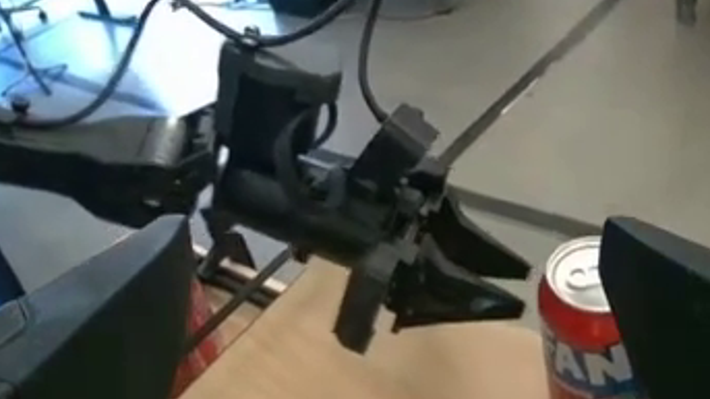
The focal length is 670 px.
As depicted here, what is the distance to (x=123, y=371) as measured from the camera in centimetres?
8.1

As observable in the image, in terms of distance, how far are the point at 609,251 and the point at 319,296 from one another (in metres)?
0.468

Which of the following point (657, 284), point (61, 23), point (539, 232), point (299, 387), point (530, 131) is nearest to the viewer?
point (657, 284)

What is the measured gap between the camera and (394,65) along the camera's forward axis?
3087 millimetres

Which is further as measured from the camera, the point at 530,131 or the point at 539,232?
the point at 530,131

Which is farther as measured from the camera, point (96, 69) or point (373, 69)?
point (96, 69)

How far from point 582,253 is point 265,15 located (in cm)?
370.8

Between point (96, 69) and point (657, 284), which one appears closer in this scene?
point (657, 284)

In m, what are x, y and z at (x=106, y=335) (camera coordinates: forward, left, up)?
(0.076, 0.028, -0.015)

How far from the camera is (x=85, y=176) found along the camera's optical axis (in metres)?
0.416

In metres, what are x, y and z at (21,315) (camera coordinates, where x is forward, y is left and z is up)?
(0.073, 0.036, -0.012)

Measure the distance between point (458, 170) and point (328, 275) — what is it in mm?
1809

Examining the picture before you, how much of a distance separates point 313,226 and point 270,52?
11.0 cm

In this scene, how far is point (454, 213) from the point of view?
0.458 meters

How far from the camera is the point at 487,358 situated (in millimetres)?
479

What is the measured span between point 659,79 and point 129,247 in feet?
8.914

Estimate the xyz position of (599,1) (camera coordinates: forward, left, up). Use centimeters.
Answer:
(314.6, -116.2, 94.6)

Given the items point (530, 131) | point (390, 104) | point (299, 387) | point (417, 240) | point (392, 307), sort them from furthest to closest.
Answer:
point (390, 104) > point (530, 131) > point (299, 387) > point (417, 240) > point (392, 307)

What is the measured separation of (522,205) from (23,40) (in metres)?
3.627

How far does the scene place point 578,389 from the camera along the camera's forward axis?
0.371 metres

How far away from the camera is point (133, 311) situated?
0.083 meters

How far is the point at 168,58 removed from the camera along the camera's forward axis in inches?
145.46

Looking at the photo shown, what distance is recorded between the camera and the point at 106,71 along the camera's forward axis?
367.4 cm
